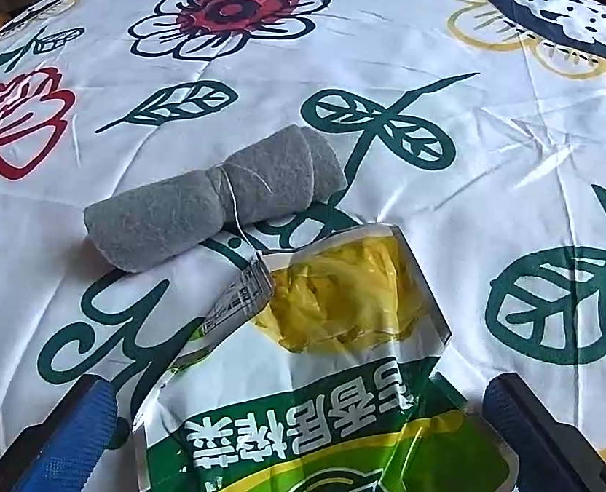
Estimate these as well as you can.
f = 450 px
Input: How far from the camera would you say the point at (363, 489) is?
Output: 3.6 in
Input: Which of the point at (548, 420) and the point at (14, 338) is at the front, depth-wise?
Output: The point at (548, 420)
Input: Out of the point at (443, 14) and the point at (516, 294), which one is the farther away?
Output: The point at (443, 14)
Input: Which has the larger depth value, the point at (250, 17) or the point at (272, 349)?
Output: The point at (250, 17)
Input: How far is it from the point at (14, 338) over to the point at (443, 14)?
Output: 11.5 in
